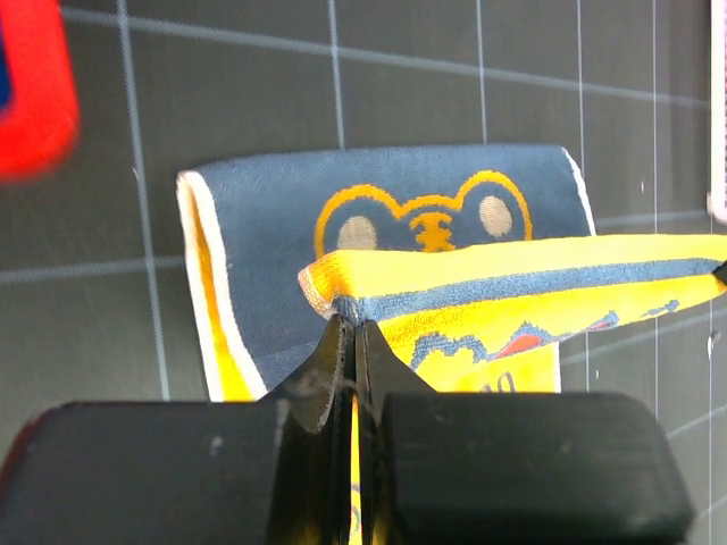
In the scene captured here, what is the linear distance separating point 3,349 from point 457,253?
187 millimetres

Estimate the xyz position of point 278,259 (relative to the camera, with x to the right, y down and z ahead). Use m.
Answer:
(-0.042, -0.008, 0.219)

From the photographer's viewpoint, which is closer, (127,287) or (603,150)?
(127,287)

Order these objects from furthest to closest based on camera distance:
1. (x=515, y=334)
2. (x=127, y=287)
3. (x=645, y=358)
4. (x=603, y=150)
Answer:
(x=645, y=358), (x=603, y=150), (x=127, y=287), (x=515, y=334)

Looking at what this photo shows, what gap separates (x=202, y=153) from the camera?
0.21 meters

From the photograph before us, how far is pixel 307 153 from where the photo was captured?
0.779 feet

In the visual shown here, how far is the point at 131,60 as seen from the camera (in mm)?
198

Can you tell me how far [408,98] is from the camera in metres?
0.27

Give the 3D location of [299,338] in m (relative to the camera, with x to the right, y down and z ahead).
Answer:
(-0.032, 0.031, 0.220)

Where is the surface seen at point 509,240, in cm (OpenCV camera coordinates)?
(9.5, -2.3, 29.1)

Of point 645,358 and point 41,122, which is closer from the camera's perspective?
point 41,122

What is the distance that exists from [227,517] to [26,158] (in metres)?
0.13

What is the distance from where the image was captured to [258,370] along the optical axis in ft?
0.70

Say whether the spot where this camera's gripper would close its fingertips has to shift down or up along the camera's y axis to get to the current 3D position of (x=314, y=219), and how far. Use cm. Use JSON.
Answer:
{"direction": "up", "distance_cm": 4.7}

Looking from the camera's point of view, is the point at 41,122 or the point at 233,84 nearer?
the point at 41,122

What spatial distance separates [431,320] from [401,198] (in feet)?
0.38

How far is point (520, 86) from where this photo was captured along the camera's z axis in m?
0.32

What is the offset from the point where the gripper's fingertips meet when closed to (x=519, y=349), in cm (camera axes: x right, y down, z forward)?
(6.9, 1.3, 3.8)

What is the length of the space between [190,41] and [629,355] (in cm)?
41.4

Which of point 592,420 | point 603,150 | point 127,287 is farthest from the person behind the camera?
point 603,150

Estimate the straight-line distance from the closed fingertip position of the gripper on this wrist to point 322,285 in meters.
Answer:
0.02

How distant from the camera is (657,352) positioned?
41.8 centimetres

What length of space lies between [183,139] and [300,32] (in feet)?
0.28

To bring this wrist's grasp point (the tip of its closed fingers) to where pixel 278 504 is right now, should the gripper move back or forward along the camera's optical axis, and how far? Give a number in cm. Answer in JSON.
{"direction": "back", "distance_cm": 11.1}

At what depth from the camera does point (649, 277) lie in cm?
20.7

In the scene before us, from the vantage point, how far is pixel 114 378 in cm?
20.0

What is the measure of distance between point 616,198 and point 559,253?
0.24 m
